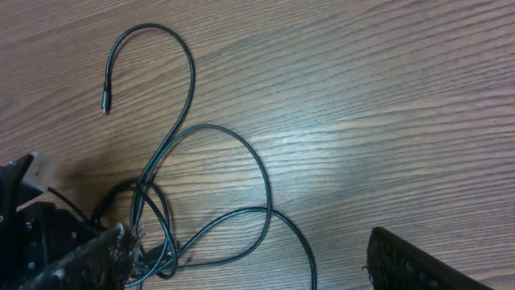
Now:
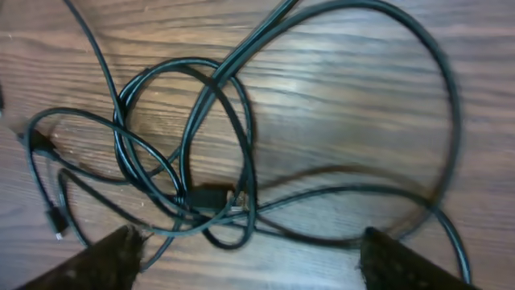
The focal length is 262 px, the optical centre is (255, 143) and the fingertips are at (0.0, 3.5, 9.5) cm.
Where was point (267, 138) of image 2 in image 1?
[180, 211]
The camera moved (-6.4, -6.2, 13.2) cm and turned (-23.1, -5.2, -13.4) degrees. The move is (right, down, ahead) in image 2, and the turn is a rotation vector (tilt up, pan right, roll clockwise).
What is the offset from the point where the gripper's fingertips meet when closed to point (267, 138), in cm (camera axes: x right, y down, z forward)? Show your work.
Same point in image 1: (180, 211)
Lens distortion: small
Without the rotation = (180, 211) rotated by (23.1, 5.2, 13.4) degrees = (205, 88)
Shift in x = 205 − 267 = -62 px
Pixels from centre = 205 − 255 = -50 px
Depth = (focal length × move right − pixels from centre × move ahead) ÷ shift = (262 × (-6.4) − (-50) × 13.2) ÷ (-62) = (-1676.8 − (-660)) ÷ (-62) = -1016.8 ÷ (-62) = 16.4 cm
Right of the camera = (x − centre x) × depth ÷ focal length = (267 − 255) × 16.4 ÷ 262 = 0.8 cm
Down from the camera = (y − centre y) × depth ÷ focal length = (138 − 143) × 16.4 ÷ 262 = -0.3 cm
From the fingertips = (right, down, depth) − fingertips = (0.8, -0.3, 16.4) − (0.0, 3.5, 9.5) = (0.8, -3.8, 6.9) cm
Between the fingers? no
